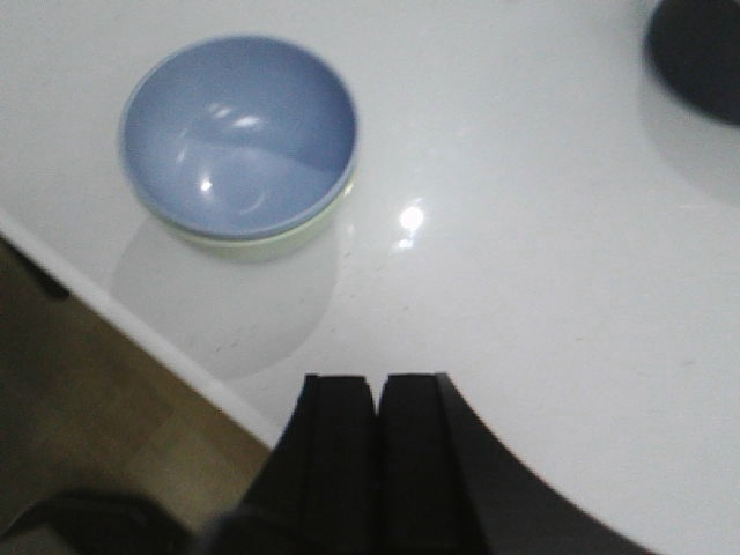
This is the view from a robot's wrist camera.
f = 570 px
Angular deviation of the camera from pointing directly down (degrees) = 27 deg
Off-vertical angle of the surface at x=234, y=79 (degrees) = 20 deg
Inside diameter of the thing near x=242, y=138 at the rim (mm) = 128 millimetres
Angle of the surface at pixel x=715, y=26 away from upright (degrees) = 9 deg
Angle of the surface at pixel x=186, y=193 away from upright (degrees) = 46 deg
